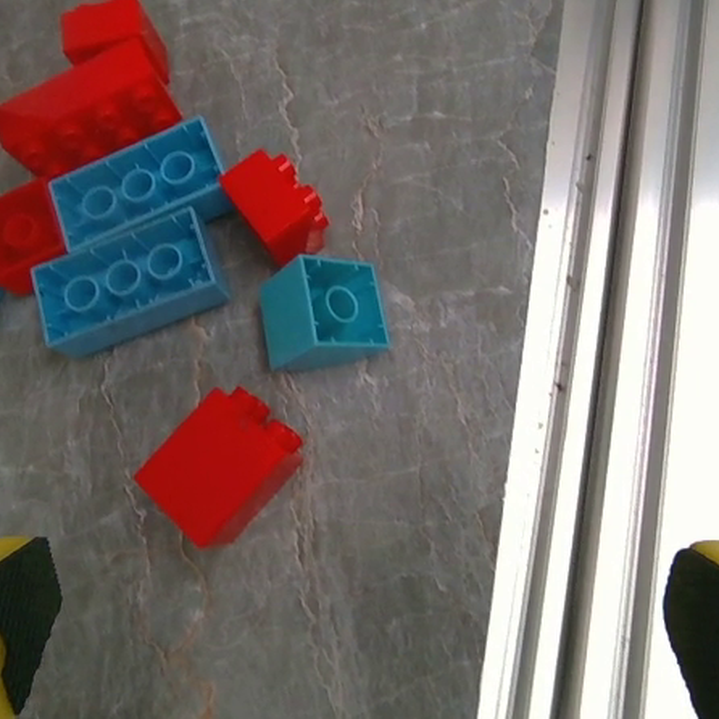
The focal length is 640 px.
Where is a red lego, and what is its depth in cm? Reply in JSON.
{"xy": [220, 465], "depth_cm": 19.4}
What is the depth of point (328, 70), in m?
0.263
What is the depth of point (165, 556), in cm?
21.9
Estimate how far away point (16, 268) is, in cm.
23.0
